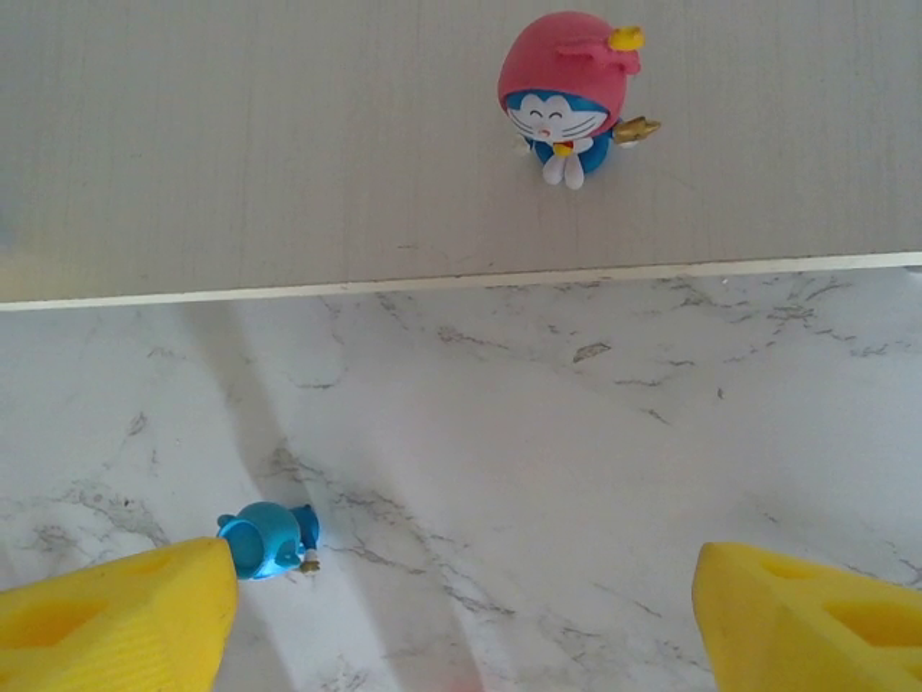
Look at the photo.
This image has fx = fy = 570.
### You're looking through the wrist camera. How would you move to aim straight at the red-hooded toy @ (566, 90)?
0.022 m right / 0.072 m up

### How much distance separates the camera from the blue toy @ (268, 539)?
0.208 m

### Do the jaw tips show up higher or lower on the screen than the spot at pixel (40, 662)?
higher

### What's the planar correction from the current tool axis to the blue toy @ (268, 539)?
0.072 m left / 0.078 m down

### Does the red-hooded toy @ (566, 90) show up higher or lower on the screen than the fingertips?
higher

